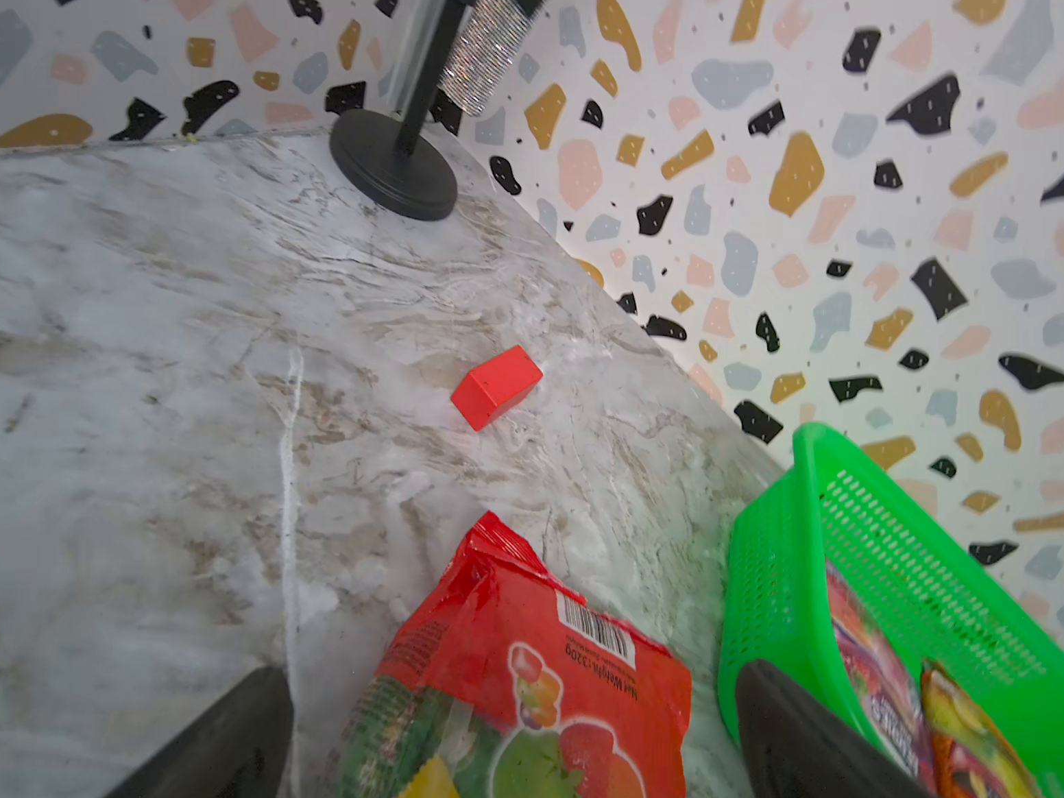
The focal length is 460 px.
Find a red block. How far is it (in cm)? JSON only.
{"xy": [499, 384], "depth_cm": 28.9}
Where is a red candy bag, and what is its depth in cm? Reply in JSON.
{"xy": [522, 712], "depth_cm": 16.6}
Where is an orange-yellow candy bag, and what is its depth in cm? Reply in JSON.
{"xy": [983, 778], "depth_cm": 29.8}
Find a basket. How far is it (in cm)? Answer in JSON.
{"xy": [837, 513], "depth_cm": 38.3}
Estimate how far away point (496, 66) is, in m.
0.34
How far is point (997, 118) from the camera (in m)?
0.35
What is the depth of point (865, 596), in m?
0.40
